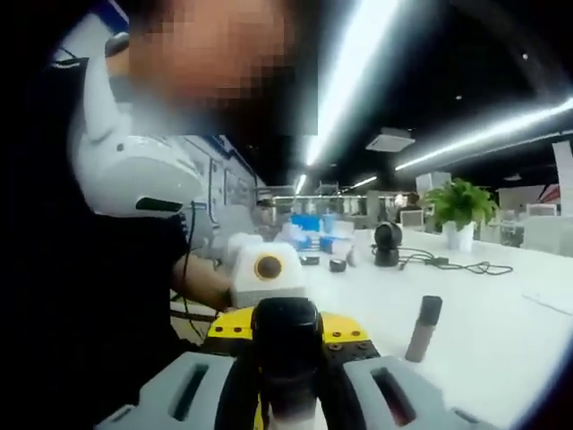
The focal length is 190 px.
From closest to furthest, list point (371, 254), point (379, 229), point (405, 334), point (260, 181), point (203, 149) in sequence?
point (405, 334), point (379, 229), point (371, 254), point (203, 149), point (260, 181)

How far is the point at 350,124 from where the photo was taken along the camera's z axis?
301.8 cm

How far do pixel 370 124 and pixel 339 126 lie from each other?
56.9 cm

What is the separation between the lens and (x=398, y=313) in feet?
0.846

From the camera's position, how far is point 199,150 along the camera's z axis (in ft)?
7.125

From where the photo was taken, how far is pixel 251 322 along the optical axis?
85mm

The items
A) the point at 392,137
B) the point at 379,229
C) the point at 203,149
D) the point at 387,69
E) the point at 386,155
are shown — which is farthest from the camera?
the point at 386,155

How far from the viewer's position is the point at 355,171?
515.6 centimetres

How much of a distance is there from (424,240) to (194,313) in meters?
1.107

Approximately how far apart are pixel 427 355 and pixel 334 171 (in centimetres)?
553.7

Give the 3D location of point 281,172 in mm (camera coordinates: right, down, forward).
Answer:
(-411, -1421, 5541)

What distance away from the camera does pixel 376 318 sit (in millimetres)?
260

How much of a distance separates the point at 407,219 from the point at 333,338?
330.9cm

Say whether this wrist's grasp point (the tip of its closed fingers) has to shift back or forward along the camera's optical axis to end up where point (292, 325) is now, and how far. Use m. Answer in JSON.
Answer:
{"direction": "back", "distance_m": 0.049}

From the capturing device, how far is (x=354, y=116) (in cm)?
270.3

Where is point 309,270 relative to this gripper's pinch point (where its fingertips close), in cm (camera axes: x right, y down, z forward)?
(3.1, 9.7, 43.3)

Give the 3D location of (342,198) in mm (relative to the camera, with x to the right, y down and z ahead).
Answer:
(1317, -603, 5174)

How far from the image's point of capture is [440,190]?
652 millimetres

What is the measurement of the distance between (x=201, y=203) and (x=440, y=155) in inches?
194.19

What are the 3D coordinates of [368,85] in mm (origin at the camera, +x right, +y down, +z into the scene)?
(958, -1764, 1889)

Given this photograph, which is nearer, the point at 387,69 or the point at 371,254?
the point at 371,254

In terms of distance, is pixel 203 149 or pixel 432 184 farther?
pixel 432 184

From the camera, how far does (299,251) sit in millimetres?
833

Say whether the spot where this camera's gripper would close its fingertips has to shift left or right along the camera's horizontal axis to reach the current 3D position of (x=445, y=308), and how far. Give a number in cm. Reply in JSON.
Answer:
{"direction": "right", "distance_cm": 25.5}

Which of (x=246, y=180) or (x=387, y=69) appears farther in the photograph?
(x=246, y=180)

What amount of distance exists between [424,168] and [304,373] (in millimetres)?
5213

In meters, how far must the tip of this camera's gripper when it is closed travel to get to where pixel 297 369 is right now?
0.057
